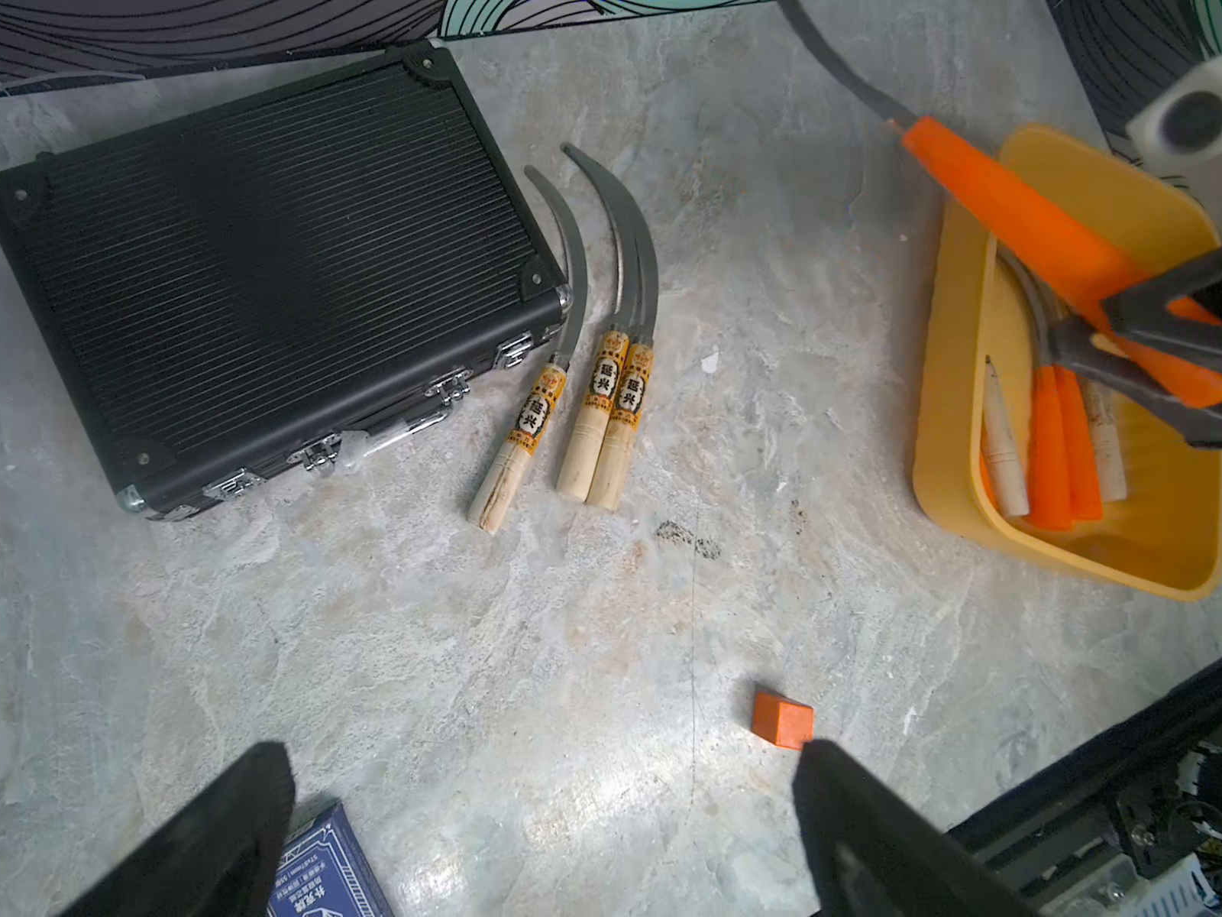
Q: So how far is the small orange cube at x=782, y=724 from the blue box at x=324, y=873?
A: 0.318 m
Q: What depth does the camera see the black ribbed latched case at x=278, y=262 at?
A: 0.317 m
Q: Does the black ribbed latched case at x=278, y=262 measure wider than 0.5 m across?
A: no
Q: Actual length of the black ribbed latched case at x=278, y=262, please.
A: 0.290 m
